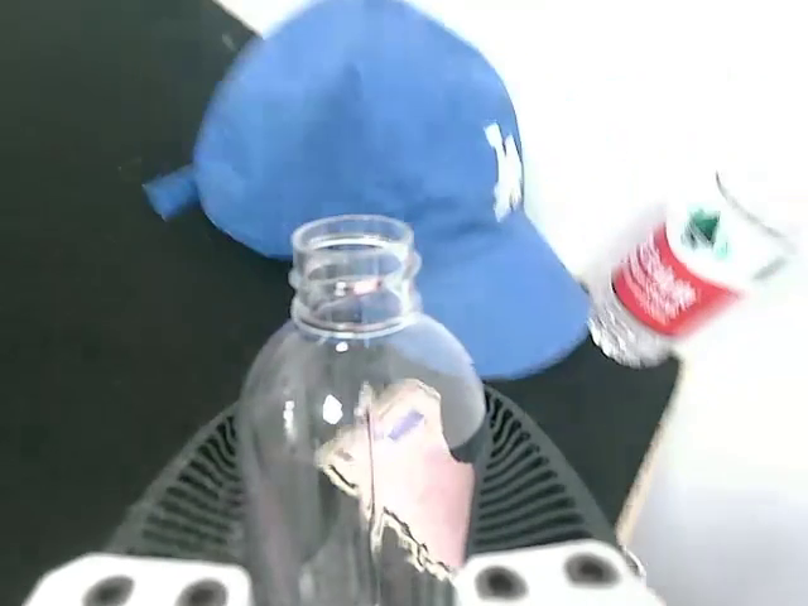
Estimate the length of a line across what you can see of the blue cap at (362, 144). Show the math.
True size ~ 19.7 cm
Opposite edges: (231, 72), (551, 249)
Size in the image = sqrt((551 - 231)**2 + (249 - 72)**2) = 366 px
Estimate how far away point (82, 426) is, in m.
0.23
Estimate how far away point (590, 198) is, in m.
0.40
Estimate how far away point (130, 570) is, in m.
0.07
